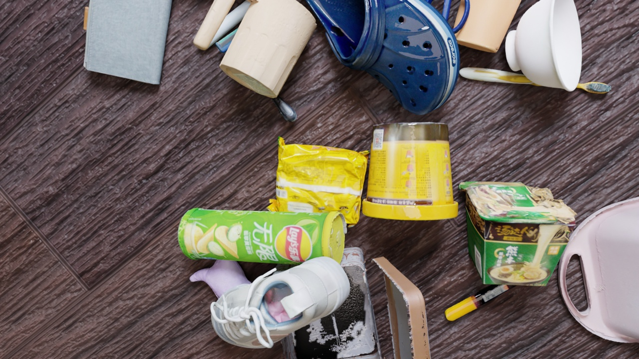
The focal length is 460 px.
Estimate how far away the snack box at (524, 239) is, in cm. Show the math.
Edge pixels: (467, 227), (574, 227)
Actual span ≈ 13.8 cm
Span in the image = 574 − 467 = 107 px
Distance from the camera = focal length × actual span ÷ span in the image = 460 × 13.8 ÷ 107 = 59.3 cm
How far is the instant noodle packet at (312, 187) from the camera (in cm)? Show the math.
Edge pixels: (276, 173), (363, 187)
Actual span ≈ 12.0 cm
Span in the image = √((363 − 276)² + (187 − 173)²) = 88 px
Distance from the camera = focal length × actual span ÷ span in the image = 460 × 12.0 ÷ 88 = 62.7 cm
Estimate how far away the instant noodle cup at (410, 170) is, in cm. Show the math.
Edge pixels: (410, 122), (410, 220)
Actual span ≈ 12.3 cm
Span in the image = 220 − 122 = 98 px
Distance from the camera = focal length × actual span ÷ span in the image = 460 × 12.3 ÷ 98 = 57.7 cm
